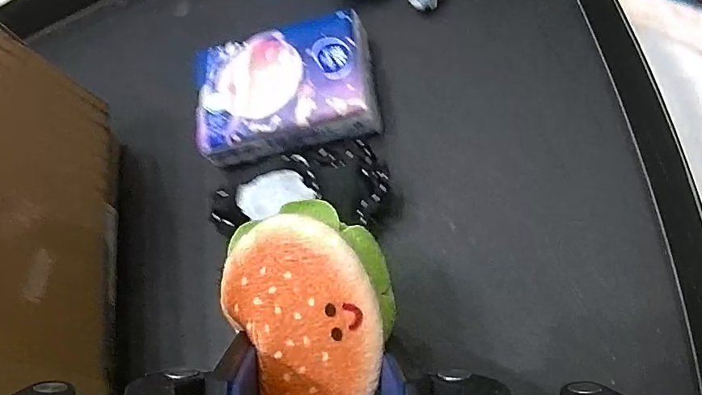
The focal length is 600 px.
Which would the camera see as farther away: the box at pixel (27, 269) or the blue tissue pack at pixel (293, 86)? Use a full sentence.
Of the box at pixel (27, 269) and the blue tissue pack at pixel (293, 86), the one with the larger depth is the blue tissue pack.

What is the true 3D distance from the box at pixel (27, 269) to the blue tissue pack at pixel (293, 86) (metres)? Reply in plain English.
Straight-line distance, the box at pixel (27, 269) to the blue tissue pack at pixel (293, 86): 0.114 m.

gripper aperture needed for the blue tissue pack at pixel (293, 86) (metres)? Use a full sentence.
The real width of the blue tissue pack at pixel (293, 86) is roughly 0.068 m.

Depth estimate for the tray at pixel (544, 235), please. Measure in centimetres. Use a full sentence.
Along the camera's viewing axis, the tray at pixel (544, 235) is 19.1 cm out.

